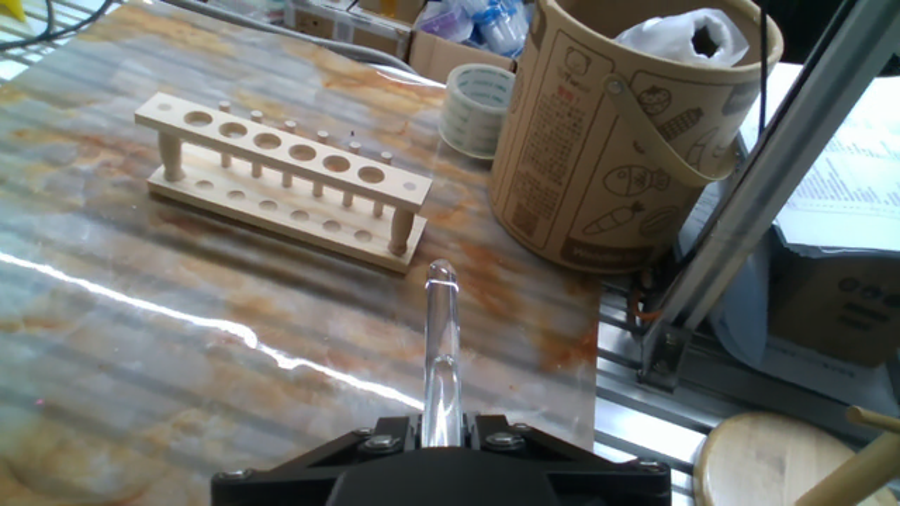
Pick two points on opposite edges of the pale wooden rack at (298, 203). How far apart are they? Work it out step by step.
Actual size ~ 23.3 cm
Opposite edges: (160, 137), (425, 222)
Apparent size = sqrt((425 - 160)**2 + (222 - 137)**2) = 278 px
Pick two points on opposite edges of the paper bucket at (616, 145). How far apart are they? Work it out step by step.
Actual size ~ 19.3 cm
Opposite edges: (513, 96), (734, 153)
Apparent size = sqrt((734 - 513)**2 + (153 - 96)**2) = 228 px
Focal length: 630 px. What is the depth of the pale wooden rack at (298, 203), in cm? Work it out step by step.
Distance = focal length * actual size / apparent size = 630 * 23.3 / 278 = 52.8 cm
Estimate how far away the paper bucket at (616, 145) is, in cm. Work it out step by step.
Distance = focal length * actual size / apparent size = 630 * 19.3 / 228 = 53.3 cm
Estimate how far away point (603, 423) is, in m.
0.49
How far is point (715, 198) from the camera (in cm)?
57.9
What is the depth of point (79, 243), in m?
0.50
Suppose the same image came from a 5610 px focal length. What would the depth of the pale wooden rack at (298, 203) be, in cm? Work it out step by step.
Distance = focal length * actual size / apparent size = 5610 * 23.3 / 278 = 470.2 cm
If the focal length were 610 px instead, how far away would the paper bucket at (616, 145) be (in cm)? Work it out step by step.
Distance = focal length * actual size / apparent size = 610 * 19.3 / 228 = 51.6 cm
